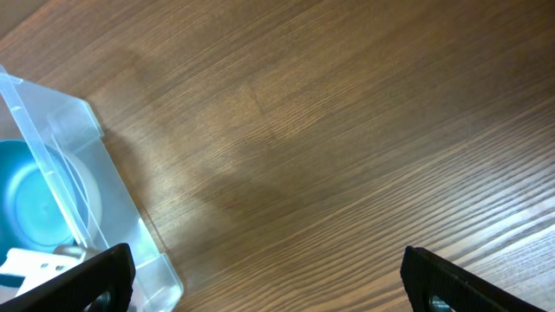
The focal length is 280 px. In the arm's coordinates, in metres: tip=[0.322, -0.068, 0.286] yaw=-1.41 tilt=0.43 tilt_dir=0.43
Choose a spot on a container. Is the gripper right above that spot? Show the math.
Container: pixel (47, 118)
Where the gripper would land: (301, 178)
Gap right in the image ≈ -0.299 m
Gap up in the image ≈ 0.073 m
Image right, in the arm's axes = (cos(yaw), sin(yaw)) = (cos(-1.41), sin(-1.41)) = (0.160, -0.987)
Image up, in the arm's axes = (-sin(yaw), cos(yaw)) = (0.987, 0.160)
Move = gap right × image right + gap up × image up = -0.299 × (0.160, -0.987) + 0.073 × (0.987, 0.160) = (0.024, 0.307) m
New position = tip + move = (0.322, -0.068) + (0.024, 0.307) = (0.346, 0.239) m
Distance to move = √(0.024² + 0.307²) = 0.308 m
Lined up (within 0.02 m)? 0.308 ≥ 0.02, so no
